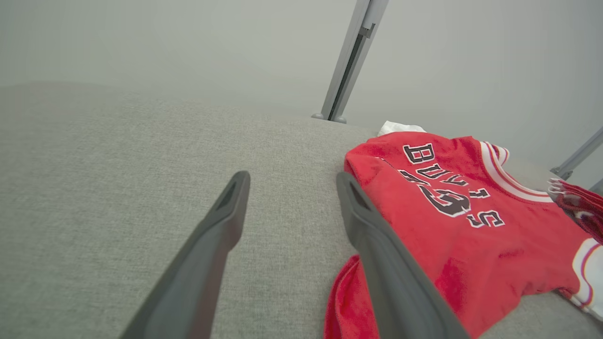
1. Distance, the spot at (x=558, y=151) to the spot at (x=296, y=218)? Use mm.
1205 millimetres
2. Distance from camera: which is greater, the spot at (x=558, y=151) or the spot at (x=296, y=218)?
The spot at (x=558, y=151)
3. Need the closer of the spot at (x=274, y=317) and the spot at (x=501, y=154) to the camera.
The spot at (x=274, y=317)
